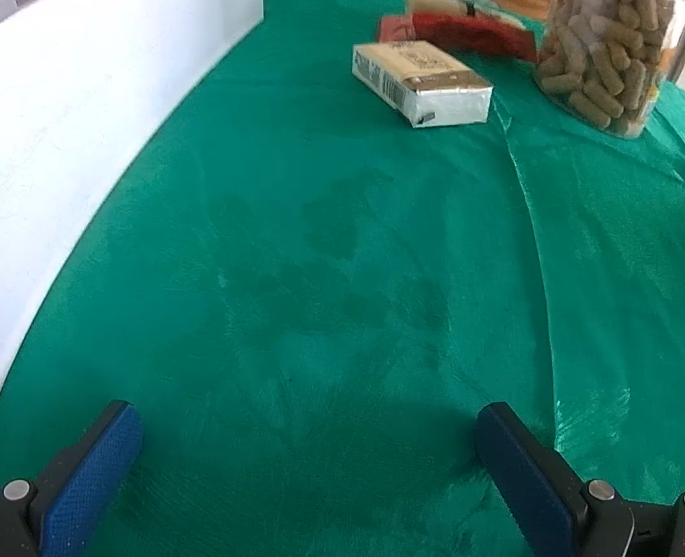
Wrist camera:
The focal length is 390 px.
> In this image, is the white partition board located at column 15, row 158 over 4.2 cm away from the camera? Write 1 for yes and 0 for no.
1
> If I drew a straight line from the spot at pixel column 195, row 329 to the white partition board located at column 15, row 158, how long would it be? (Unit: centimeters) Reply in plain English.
Straight-line distance, the spot at pixel column 195, row 329 to the white partition board located at column 15, row 158: 8.9 cm.
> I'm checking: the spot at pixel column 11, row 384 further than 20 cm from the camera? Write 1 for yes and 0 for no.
0
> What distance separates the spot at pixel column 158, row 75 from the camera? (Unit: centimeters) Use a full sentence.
The estimated depth of the spot at pixel column 158, row 75 from the camera is 17.3 cm.
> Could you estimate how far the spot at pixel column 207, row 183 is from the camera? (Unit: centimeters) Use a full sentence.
The distance from the camera to the spot at pixel column 207, row 183 is 16.4 cm.
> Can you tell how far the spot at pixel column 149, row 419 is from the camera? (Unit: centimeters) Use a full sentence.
The distance from the camera to the spot at pixel column 149, row 419 is 10.4 cm.
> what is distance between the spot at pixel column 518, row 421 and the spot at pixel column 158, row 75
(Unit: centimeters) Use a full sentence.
The Euclidean distance from the spot at pixel column 518, row 421 to the spot at pixel column 158, row 75 measures 22.0 cm.
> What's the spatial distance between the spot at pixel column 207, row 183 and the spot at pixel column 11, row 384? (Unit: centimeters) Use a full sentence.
From the spot at pixel column 207, row 183 to the spot at pixel column 11, row 384 it is 11.8 cm.
